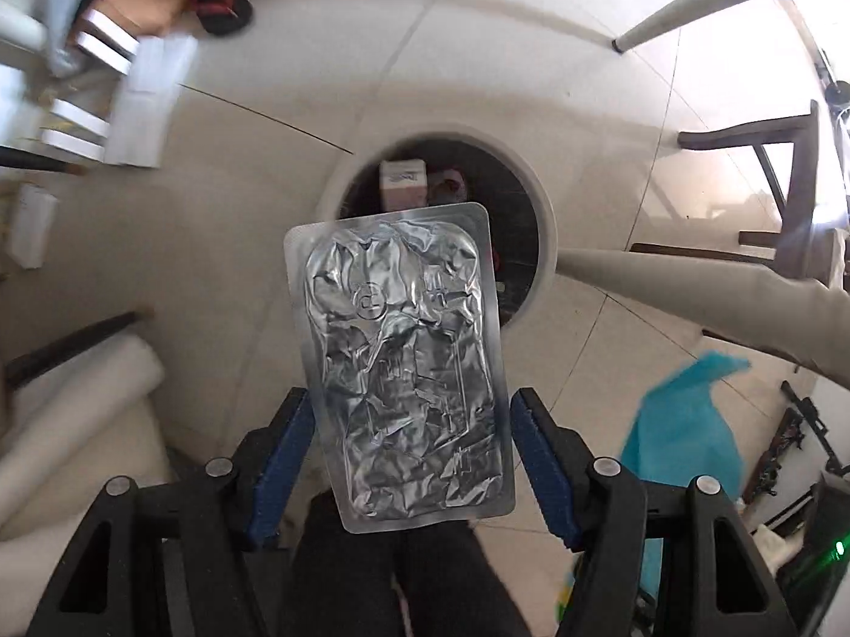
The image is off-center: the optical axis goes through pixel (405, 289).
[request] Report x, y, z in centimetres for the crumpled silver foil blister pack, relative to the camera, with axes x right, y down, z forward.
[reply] (-0.2, 2.4, 12.0)
